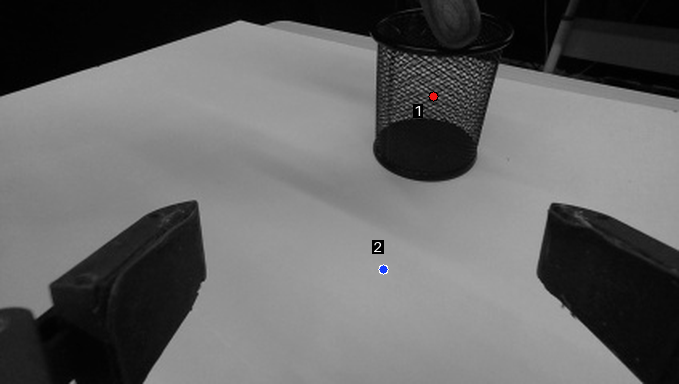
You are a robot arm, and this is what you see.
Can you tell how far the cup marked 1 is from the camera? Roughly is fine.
~0.22 m.
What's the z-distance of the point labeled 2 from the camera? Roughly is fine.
~0.20 m.
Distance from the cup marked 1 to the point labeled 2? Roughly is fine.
~0.11 m.
